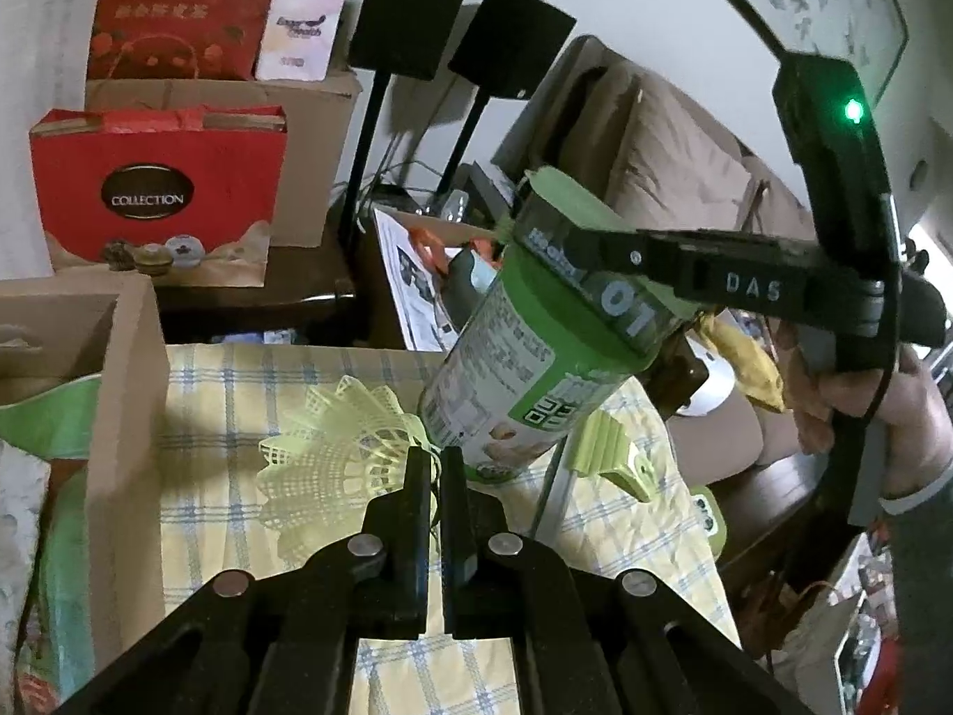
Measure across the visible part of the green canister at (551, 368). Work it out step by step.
Physical size ≈ 8.4 cm
Endpoints: (476, 311), (599, 405)
Apparent size = √((599 - 476)² + (405 - 311)²) = 155 px
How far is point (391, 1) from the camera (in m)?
0.457
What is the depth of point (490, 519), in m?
0.091
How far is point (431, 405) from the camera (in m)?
0.284
